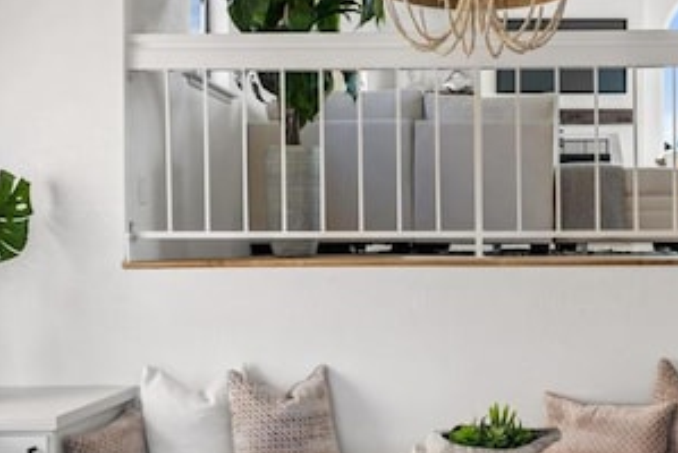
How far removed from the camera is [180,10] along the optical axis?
484cm

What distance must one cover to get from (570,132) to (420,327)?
6.63 m

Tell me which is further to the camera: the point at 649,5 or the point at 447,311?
the point at 649,5

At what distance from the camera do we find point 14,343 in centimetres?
415

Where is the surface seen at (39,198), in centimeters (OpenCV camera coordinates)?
(-106, -10, 415)

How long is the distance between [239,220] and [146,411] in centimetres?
159

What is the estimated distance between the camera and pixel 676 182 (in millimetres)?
4362

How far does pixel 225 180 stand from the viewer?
547cm

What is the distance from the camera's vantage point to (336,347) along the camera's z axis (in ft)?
13.1

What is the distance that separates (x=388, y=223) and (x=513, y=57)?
100 cm

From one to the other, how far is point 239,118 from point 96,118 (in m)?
1.73

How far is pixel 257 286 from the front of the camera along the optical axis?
4.04 meters

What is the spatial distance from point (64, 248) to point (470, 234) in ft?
4.79

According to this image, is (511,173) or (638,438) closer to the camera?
(638,438)

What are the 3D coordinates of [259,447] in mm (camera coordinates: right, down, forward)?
(-262, 745, 3769)

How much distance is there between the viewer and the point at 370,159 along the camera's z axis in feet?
15.2

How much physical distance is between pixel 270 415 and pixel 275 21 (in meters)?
1.71

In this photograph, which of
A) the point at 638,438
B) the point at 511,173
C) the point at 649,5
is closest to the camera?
the point at 638,438

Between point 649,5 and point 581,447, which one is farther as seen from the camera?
point 649,5

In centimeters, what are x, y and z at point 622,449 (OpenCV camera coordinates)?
(93, 74, 355)

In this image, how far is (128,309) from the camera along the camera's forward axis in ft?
13.5

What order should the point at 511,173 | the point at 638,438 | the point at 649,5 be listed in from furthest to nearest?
the point at 649,5
the point at 511,173
the point at 638,438

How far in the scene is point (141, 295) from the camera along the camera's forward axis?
13.4ft
